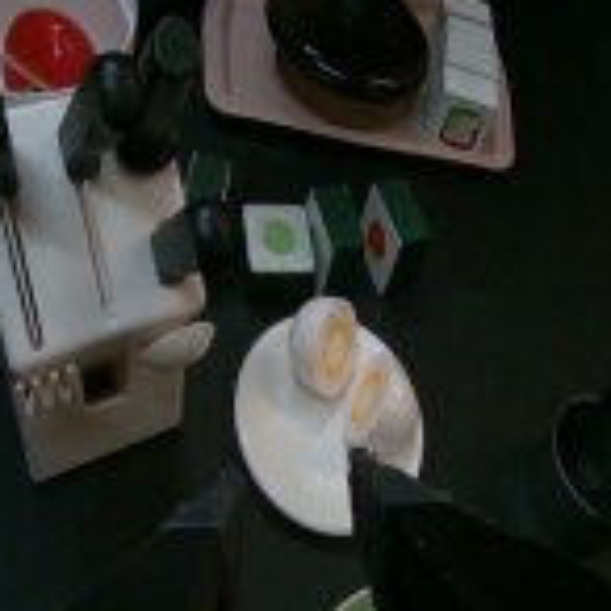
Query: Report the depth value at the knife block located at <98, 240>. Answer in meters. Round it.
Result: ~0.22 meters
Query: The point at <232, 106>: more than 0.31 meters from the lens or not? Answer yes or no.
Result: Yes
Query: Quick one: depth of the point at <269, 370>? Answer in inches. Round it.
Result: ~14 inches
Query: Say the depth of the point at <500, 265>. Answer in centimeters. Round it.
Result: ~44 centimeters
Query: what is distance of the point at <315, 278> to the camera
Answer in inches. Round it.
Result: ~15 inches
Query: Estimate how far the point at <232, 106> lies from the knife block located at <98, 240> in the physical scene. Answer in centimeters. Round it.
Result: ~24 centimeters
